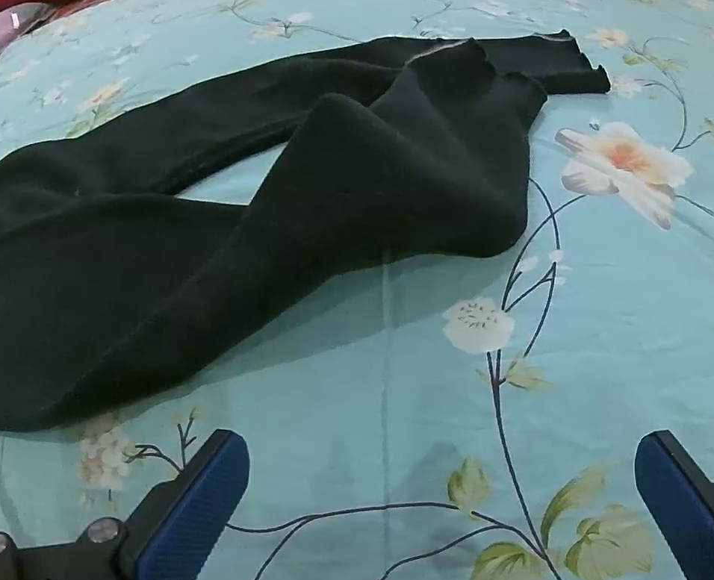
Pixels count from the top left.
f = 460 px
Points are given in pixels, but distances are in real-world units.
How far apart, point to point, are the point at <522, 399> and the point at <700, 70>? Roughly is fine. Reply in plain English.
Around 43 cm, point to point.
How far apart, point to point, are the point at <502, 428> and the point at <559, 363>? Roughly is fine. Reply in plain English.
Around 4 cm, point to point.
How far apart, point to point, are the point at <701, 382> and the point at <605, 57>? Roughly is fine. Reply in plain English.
Around 34 cm, point to point.
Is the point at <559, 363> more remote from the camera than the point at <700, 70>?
No.
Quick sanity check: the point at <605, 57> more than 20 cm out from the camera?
Yes.
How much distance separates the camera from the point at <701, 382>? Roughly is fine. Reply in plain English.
It's 17 cm away.
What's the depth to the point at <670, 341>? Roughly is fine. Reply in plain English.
That's 19 cm.
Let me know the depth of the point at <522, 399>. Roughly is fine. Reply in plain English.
Roughly 19 cm from the viewpoint.
